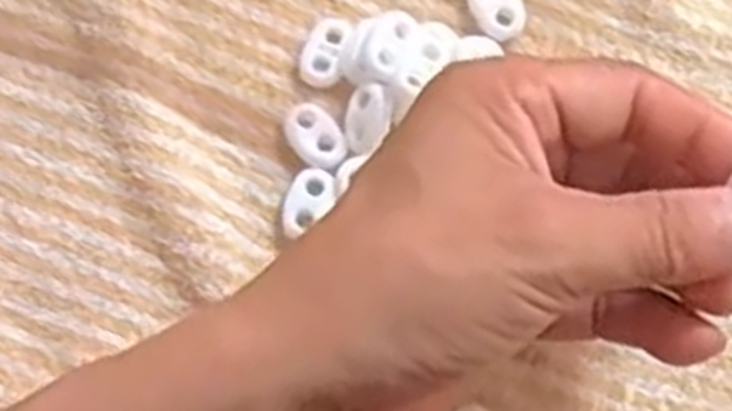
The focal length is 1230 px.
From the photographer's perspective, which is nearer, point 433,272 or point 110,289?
point 433,272

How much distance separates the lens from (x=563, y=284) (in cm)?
27.4

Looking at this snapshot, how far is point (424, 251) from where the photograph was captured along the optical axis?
0.271m

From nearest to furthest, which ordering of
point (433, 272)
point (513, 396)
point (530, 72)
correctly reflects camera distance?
point (433, 272)
point (530, 72)
point (513, 396)

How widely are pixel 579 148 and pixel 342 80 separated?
89 millimetres

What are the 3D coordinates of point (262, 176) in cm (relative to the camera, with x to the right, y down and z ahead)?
(-3.2, -0.9, 37.3)

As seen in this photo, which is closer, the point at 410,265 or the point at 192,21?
the point at 410,265

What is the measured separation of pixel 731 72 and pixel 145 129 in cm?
18.2

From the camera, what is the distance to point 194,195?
1.193ft

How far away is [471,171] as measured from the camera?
0.930 ft

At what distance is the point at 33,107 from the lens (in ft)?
1.223

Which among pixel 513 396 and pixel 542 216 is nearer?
pixel 542 216

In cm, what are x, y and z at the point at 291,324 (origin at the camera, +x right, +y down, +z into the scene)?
(-1.7, 2.7, 27.5)

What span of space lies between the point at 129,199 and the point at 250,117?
44mm

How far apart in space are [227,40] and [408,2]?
0.058 meters

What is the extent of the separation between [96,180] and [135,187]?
0.013m

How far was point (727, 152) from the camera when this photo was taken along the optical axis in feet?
1.000

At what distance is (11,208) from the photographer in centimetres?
36.6

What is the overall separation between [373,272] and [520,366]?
9.8 centimetres

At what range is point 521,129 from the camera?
29.7 cm

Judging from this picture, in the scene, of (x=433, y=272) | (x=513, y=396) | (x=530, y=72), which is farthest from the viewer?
(x=513, y=396)

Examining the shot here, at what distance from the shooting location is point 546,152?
307mm

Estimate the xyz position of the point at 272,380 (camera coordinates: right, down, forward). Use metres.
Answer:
(-0.021, 0.039, 0.273)
